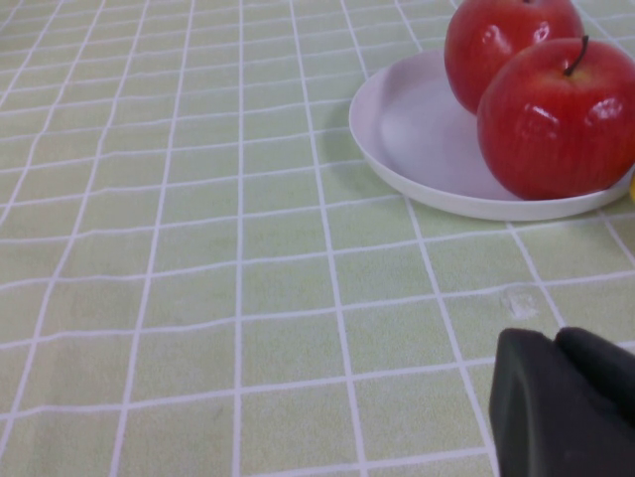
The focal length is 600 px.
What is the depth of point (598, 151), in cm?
28.0
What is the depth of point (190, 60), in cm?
52.0
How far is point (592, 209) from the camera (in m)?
0.308
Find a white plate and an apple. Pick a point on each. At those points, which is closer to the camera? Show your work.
White plate: pixel (413, 133), depth ≈ 39.1 cm
Apple: pixel (557, 114), depth ≈ 27.9 cm
Compare the depths: 27.9 < 39.1
Closer: apple
